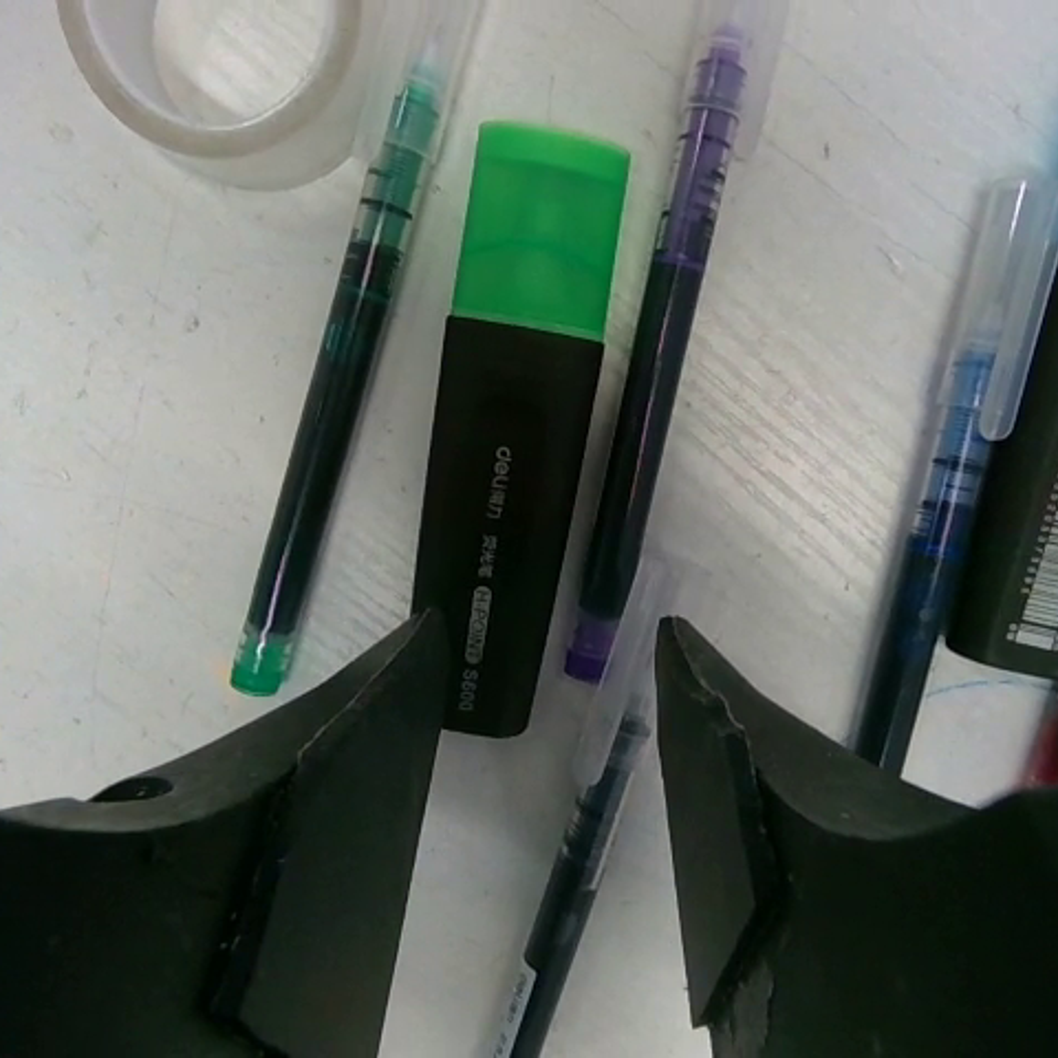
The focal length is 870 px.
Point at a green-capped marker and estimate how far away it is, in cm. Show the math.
Location: (521, 488)
Edges: (467, 732), (554, 132)
Size in the image = sqrt((554 - 467)^2 + (732 - 132)^2) = 606 px
Actual size: about 10.3 cm
Distance = focal length * actual size / size in the image = 870 * 10.3 / 606 = 14.8 cm
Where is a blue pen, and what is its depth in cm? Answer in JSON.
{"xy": [948, 508], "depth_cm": 15.1}
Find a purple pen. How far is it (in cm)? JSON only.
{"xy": [655, 375], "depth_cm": 15.1}
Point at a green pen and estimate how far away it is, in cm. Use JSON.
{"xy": [325, 422], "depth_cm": 15.5}
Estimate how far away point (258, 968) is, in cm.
6.6
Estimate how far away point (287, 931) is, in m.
0.072
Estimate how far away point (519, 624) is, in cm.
15.2
